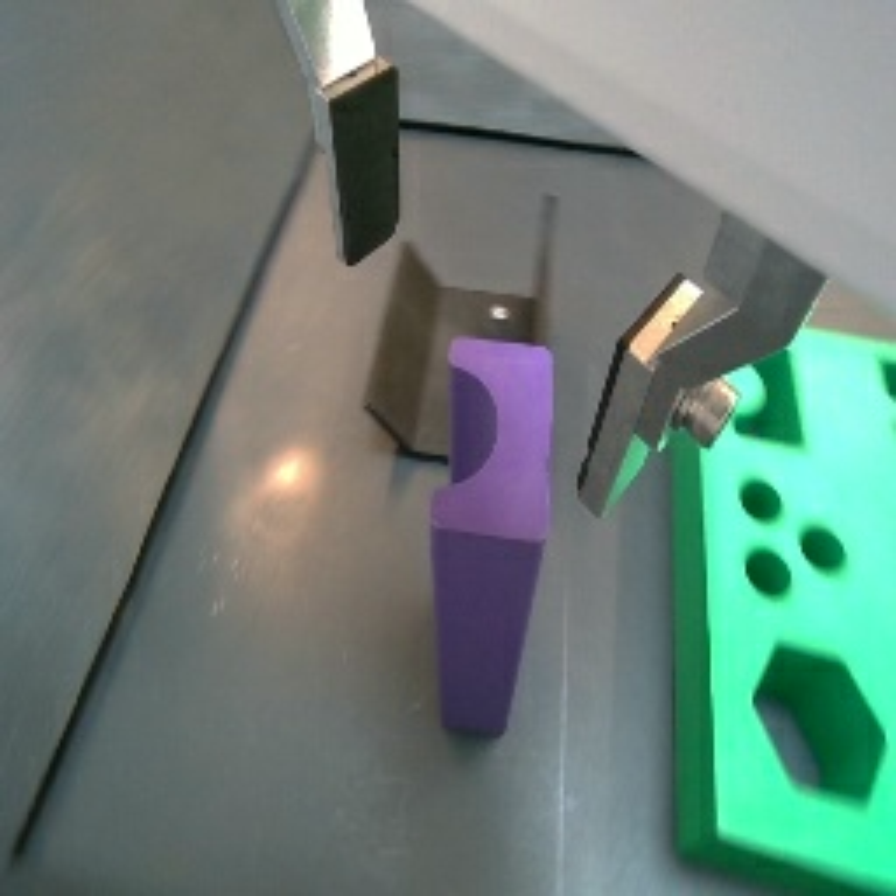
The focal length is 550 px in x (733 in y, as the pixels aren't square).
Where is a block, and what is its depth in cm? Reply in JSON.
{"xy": [491, 519], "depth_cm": 16.2}
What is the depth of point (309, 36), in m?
0.13
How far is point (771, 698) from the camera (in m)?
0.28
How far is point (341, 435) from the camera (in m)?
0.37
